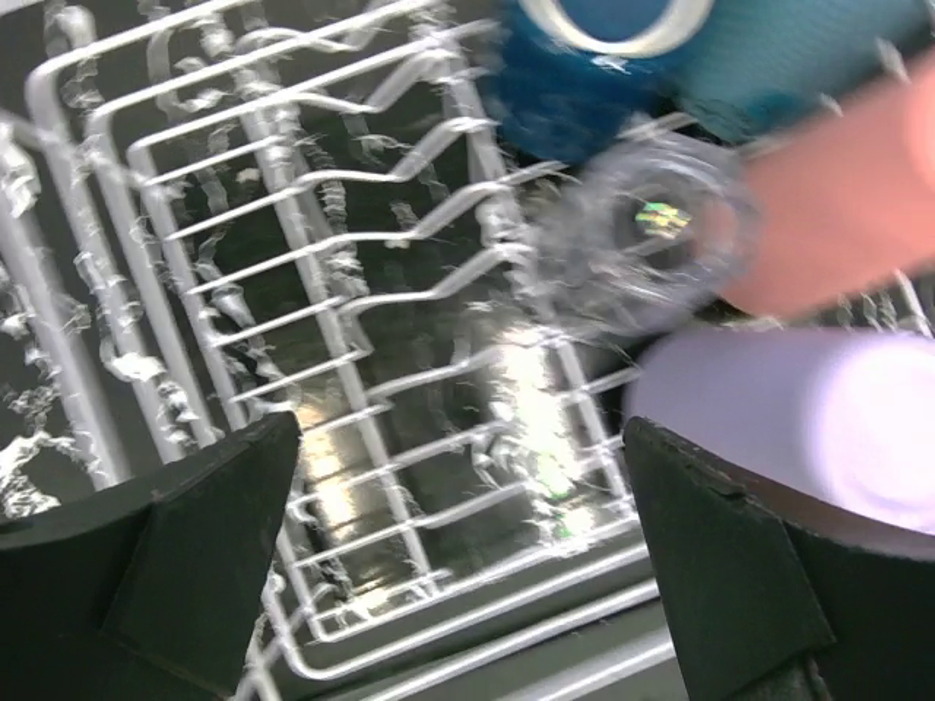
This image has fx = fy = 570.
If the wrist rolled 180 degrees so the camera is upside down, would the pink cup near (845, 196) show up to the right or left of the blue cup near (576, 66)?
left
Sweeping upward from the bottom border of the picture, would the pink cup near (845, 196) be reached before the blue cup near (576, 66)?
yes
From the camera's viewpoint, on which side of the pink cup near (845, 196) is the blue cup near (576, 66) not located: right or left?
right
